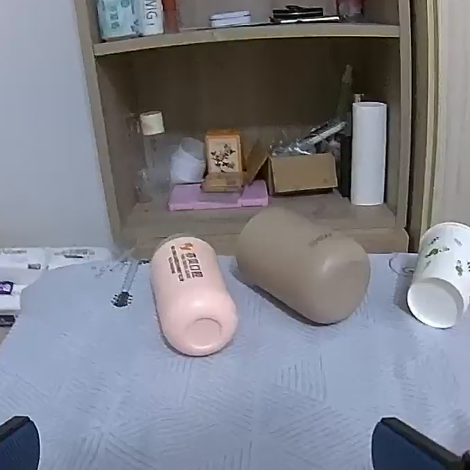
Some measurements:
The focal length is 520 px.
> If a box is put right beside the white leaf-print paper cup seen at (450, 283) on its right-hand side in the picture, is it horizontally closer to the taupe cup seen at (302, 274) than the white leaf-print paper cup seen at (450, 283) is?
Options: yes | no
no
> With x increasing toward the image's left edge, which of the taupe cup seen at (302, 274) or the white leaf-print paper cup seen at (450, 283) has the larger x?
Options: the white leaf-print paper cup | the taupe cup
the taupe cup
